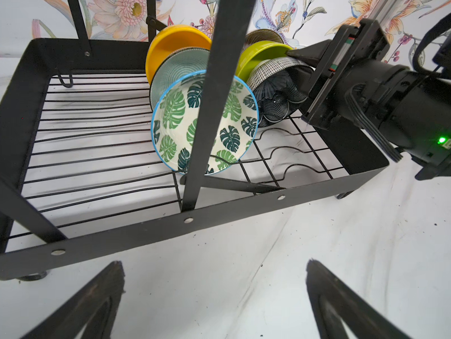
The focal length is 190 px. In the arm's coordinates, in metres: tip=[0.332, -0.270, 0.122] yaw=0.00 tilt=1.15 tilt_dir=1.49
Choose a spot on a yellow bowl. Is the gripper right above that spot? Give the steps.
Yellow bowl: at (176, 38)
Where the gripper would land: (193, 301)
Error right in the picture ≈ -0.049 m
Error up in the picture ≈ 0.258 m
Picture right, in the arm's axes = (cos(yaw), sin(yaw)) = (cos(0.00), sin(0.00)) = (1.000, 0.000)
Picture up, in the arm's axes = (-sin(yaw), cos(yaw)) = (0.000, 1.000)
Move = error right * picture right + error up * picture up = -0.049 * (1.000, 0.000) + 0.258 * (0.000, 1.000) = (-0.049, 0.258) m
Target = tip + move = (0.332, -0.270) + (-0.049, 0.258) = (0.283, -0.012) m
Length of the move = sqrt((-0.049)^2 + 0.258^2) = 0.263 m
Lined up (within 0.02 m)? 0.263 >= 0.02, so no
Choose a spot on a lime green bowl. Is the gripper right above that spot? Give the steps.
Lime green bowl: at (260, 53)
Where the gripper would land: (193, 301)
Error right in the picture ≈ 0.069 m
Error up in the picture ≈ 0.264 m
Picture right, in the arm's axes = (cos(yaw), sin(yaw)) = (cos(0.00), sin(0.00)) = (1.000, 0.000)
Picture up, in the arm's axes = (-sin(yaw), cos(yaw)) = (0.000, 1.000)
Move = error right * picture right + error up * picture up = 0.069 * (1.000, 0.000) + 0.264 * (0.000, 1.000) = (0.069, 0.264) m
Target = tip + move = (0.332, -0.270) + (0.069, 0.264) = (0.401, -0.006) m
Length of the move = sqrt(0.069^2 + 0.264^2) = 0.273 m
Lined up (within 0.02 m)? 0.273 >= 0.02, so no
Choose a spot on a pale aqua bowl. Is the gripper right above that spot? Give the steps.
Pale aqua bowl: at (179, 67)
Where the gripper would land: (193, 301)
Error right in the picture ≈ -0.038 m
Error up in the picture ≈ 0.199 m
Picture right, in the arm's axes = (cos(yaw), sin(yaw)) = (cos(0.00), sin(0.00)) = (1.000, 0.000)
Picture up, in the arm's axes = (-sin(yaw), cos(yaw)) = (0.000, 1.000)
Move = error right * picture right + error up * picture up = -0.038 * (1.000, 0.000) + 0.199 * (0.000, 1.000) = (-0.038, 0.199) m
Target = tip + move = (0.332, -0.270) + (-0.038, 0.199) = (0.294, -0.071) m
Length of the move = sqrt((-0.038)^2 + 0.199^2) = 0.203 m
Lined up (within 0.02 m)? 0.203 >= 0.02, so no
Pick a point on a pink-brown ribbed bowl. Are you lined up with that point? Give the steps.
Pink-brown ribbed bowl: at (262, 35)
Where the gripper would land: (193, 301)
Error right in the picture ≈ 0.077 m
Error up in the picture ≈ 0.312 m
Picture right, in the arm's axes = (cos(yaw), sin(yaw)) = (cos(0.00), sin(0.00)) = (1.000, 0.000)
Picture up, in the arm's axes = (-sin(yaw), cos(yaw)) = (0.000, 1.000)
Move = error right * picture right + error up * picture up = 0.077 * (1.000, 0.000) + 0.312 * (0.000, 1.000) = (0.077, 0.312) m
Target = tip + move = (0.332, -0.270) + (0.077, 0.312) = (0.409, 0.042) m
Length of the move = sqrt(0.077^2 + 0.312^2) = 0.321 m
Lined up (within 0.02 m)? 0.321 >= 0.02, so no
